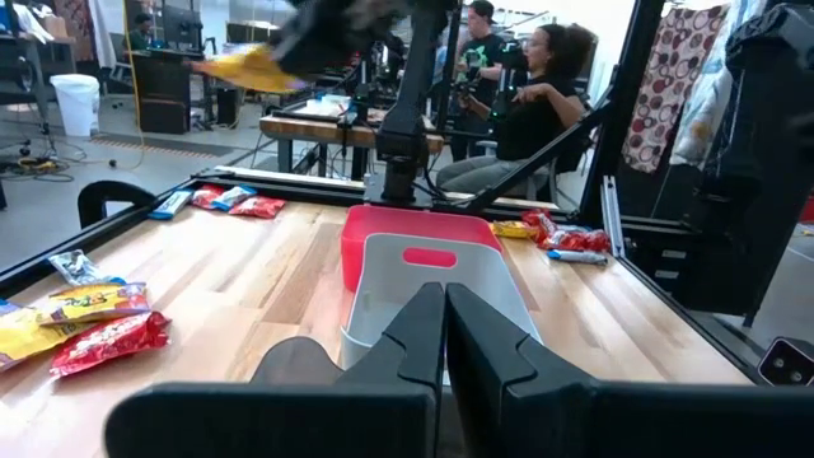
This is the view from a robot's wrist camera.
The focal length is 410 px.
From the jaws, how far left or right is the yellow candy packet near <247, 68>? Round it. Don't use digits.
left by sixteen centimetres
What lateral offset do the fingertips have to make up to be aligned with the crinkled red packet near <125, 336>? Round it. Don't use digits.
left by twenty-four centimetres
Tell me whether the crinkled red packet near <125, 336> is above or below the gripper axis in the wrist view, and how far. Round it. Don't use digits.
down by fourteen centimetres
Say the depth of the crinkled red packet near <125, 336>. Round it. Don't use digits.
thirty-three centimetres
